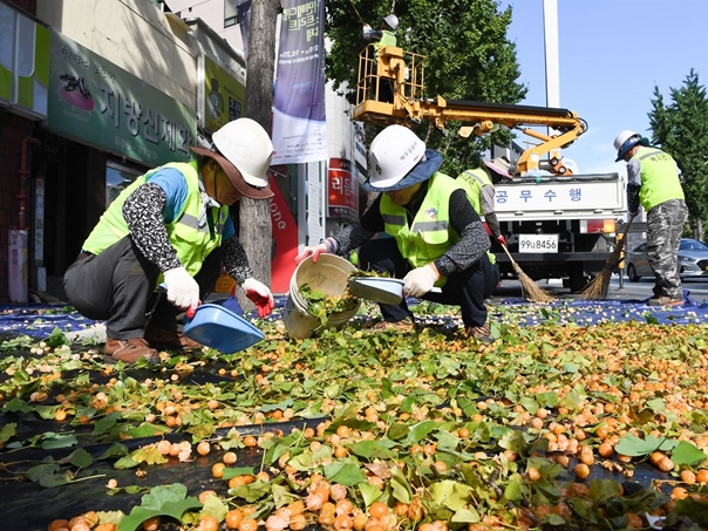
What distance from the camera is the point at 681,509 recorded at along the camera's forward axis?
127 cm

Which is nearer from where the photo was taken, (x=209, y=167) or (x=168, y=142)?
(x=209, y=167)

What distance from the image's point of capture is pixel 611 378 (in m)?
2.59

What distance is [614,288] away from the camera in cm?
1313

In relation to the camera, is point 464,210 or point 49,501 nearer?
point 49,501

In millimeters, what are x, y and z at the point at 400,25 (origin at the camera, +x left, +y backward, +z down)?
(-1086, -13422, -5630)

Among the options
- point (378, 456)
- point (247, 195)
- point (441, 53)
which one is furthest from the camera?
point (441, 53)

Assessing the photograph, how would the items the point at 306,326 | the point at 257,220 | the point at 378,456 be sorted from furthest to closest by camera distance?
the point at 257,220
the point at 306,326
the point at 378,456

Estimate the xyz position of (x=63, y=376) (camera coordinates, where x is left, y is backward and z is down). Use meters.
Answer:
(1.39, -2.75, 0.53)

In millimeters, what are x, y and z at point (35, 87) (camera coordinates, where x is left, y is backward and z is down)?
(3995, -7192, -2237)

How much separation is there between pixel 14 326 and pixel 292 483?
4.24 meters

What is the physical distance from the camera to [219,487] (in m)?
1.53

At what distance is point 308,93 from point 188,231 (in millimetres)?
6039

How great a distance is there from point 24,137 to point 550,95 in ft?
41.1

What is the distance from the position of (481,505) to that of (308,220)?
588 inches

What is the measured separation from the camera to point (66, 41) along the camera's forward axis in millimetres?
7797

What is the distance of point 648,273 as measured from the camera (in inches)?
733

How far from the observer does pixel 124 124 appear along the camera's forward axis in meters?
8.88

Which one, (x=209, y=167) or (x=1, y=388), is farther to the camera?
(x=209, y=167)

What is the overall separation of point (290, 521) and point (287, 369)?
167cm

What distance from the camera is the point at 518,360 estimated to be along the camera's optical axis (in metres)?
2.98

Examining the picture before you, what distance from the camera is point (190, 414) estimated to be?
77.4 inches

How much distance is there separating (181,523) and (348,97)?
1418 cm
